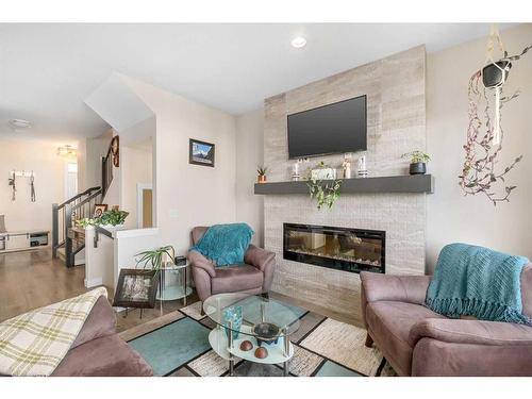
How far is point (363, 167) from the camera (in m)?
2.432
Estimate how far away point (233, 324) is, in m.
1.646
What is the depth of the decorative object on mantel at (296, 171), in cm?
294.1
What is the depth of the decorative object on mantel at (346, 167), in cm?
252.7
